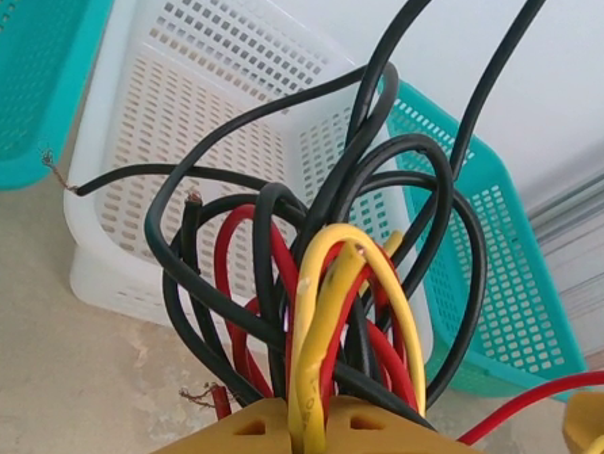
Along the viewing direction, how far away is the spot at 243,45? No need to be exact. 0.52 meters or so.
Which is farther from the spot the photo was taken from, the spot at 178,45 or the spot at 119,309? Probably the spot at 178,45.
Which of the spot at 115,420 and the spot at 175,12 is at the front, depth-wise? The spot at 115,420, I think.
